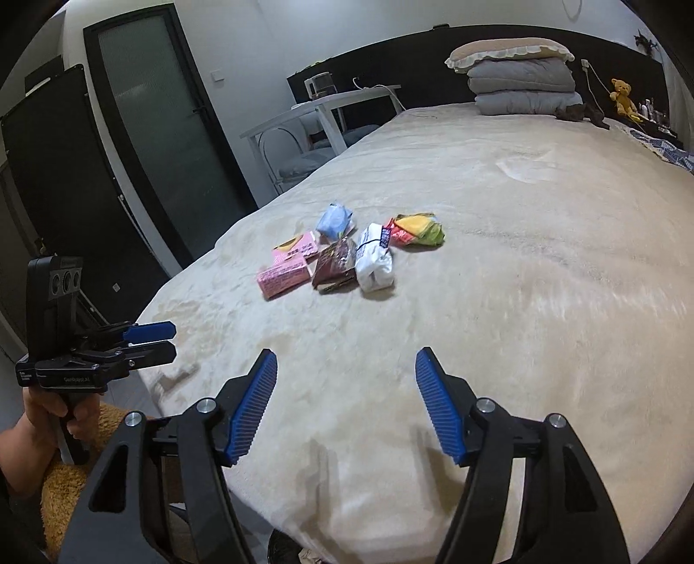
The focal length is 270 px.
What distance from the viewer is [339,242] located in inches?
11.86

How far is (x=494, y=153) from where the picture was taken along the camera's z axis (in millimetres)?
455

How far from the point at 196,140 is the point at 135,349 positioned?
5.459 ft

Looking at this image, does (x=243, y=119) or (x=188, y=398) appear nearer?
(x=188, y=398)

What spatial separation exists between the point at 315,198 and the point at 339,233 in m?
0.207

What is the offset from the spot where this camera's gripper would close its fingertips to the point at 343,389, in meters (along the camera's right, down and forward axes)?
(-0.002, 0.043, 0.070)

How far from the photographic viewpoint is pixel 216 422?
7.0 centimetres

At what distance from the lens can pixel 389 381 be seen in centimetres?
19.1

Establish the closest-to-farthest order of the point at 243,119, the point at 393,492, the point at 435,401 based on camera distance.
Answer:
the point at 435,401 → the point at 393,492 → the point at 243,119

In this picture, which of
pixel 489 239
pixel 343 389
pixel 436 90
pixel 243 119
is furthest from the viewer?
pixel 243 119

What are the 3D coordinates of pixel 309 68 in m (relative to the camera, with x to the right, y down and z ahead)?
(-0.276, -1.753, 1.584)

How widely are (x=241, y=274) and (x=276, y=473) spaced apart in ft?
0.958

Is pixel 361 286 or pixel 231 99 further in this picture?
pixel 231 99

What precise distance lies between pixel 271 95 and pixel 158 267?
5.102 ft

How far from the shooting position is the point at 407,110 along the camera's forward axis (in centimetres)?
140.7

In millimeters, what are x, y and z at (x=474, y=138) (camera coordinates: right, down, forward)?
(363, -415, 589)

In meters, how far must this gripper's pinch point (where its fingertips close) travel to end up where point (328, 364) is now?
0.097

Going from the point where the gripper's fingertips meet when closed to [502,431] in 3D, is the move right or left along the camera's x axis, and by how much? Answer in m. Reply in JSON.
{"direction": "right", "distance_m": 0.046}

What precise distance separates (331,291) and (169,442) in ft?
0.777

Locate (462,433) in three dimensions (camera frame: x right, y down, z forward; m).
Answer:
(0.035, 0.043, 0.065)

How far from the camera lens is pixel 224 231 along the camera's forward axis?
1597 millimetres

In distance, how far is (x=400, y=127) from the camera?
3.289ft

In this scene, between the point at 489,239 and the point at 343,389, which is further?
the point at 489,239

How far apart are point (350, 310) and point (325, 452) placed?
0.444 feet

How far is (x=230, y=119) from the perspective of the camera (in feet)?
4.649

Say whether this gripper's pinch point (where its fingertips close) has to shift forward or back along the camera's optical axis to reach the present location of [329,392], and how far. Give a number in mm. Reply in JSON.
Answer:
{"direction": "forward", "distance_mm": 72}

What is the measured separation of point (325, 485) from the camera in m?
0.147
